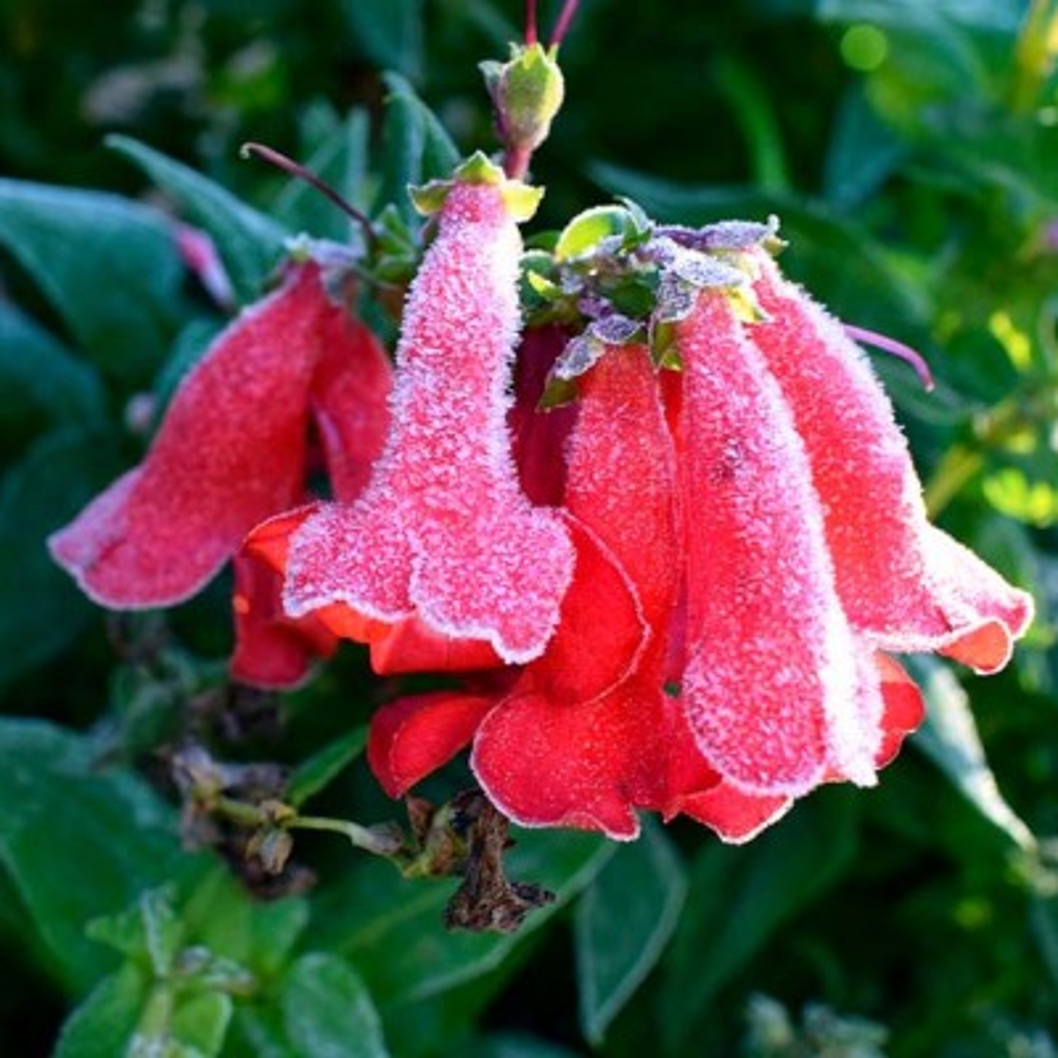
In this image, the depth of the flower cluster is roughly 8 in.
By my estimate, the frosted flower petal at <876, 498> is 8 in from the camera.
A straight line from the surface at <480, 458> to the frosted flower petal at <876, 498> would be 1 in long.
In the real scene, the surface at <480, 871> and the flower cluster at <567, 522> are separated by 1 in, point to point.
The surface at <773, 519> is at a depth of 8 in.
The z-distance from the camera to the surface at <480, 458> is 8 in.
The estimated depth of the surface at <480, 871> from the camera is 8 in.
